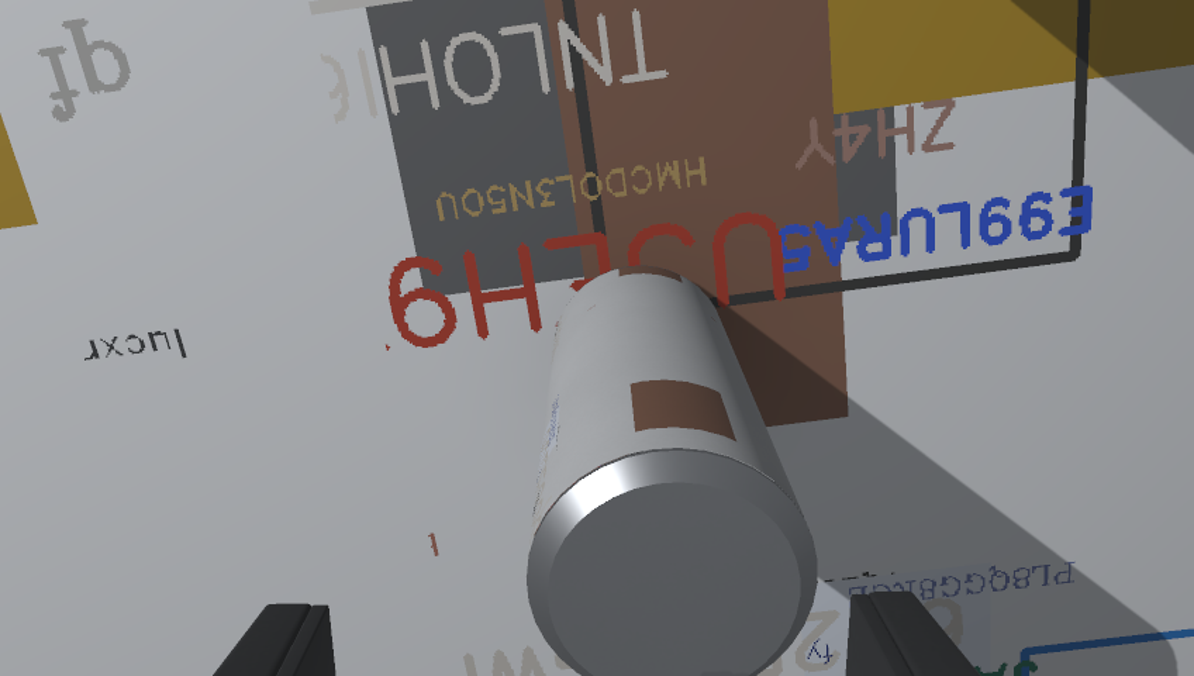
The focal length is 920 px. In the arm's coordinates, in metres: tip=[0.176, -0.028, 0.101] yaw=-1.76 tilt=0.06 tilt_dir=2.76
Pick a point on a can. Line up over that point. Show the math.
Can: at (661, 493)
Where the gripper would land: (592, 488)
Offset right in the image ≈ 0.012 m
Offset up in the image ≈ 0.000 m
Image right, in the arm's axes = (cos(yaw), sin(yaw)) = (cos(-1.76), sin(-1.76)) = (-0.188, -0.982)
Image up, in the arm's axes = (-sin(yaw), cos(yaw)) = (0.982, -0.188)
Move = offset right × image right + offset up × image up = 0.012 × (-0.188, -0.982) + 0.000 × (0.982, -0.188) = (-0.002, -0.012) m
Target = tip + move = (0.176, -0.028) + (-0.002, -0.012) = (0.174, -0.040) m
Distance to move = √((-0.002)² + (-0.012)²) = 0.012 m
Lined up to begin with (within 0.02 m)? 0.012 < 0.02, so yes
